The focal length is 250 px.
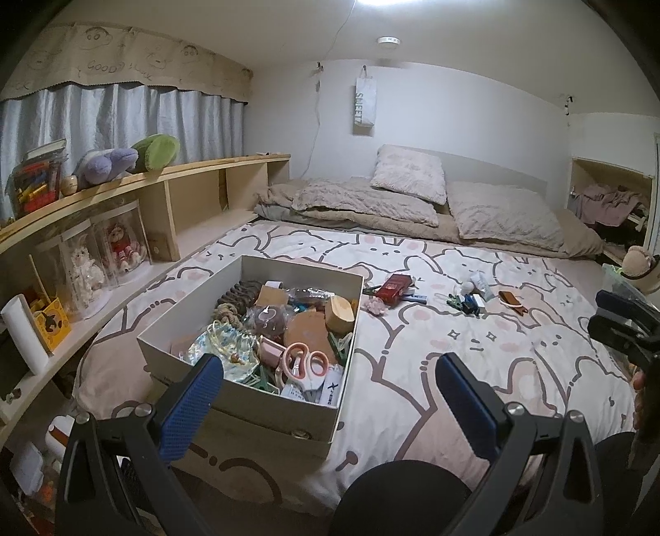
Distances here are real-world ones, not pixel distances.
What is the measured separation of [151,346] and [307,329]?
0.734 feet

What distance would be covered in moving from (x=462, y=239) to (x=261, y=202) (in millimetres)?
957

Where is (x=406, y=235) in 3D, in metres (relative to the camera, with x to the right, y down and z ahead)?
(0.350, -0.212, 1.078)

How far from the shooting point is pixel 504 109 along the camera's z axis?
3.245 feet

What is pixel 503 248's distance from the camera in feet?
3.19

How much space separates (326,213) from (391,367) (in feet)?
2.71

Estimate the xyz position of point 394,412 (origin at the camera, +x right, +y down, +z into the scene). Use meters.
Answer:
(0.099, 0.190, 0.329)

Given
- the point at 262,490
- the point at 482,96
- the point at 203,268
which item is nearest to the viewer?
the point at 262,490

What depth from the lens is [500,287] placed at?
2.232ft

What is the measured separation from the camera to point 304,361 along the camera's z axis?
12.27 inches

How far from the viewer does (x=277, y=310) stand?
39.4 centimetres

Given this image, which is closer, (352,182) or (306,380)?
(306,380)

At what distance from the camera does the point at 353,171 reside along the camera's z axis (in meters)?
1.42

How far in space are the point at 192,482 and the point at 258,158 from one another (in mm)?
1203

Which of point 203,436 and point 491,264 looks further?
point 491,264

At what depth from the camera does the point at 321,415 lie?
222 millimetres

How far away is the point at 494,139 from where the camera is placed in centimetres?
110.8

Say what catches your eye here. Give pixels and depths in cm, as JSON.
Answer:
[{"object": "open cardboard box", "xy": [264, 406], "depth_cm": 23.3}]
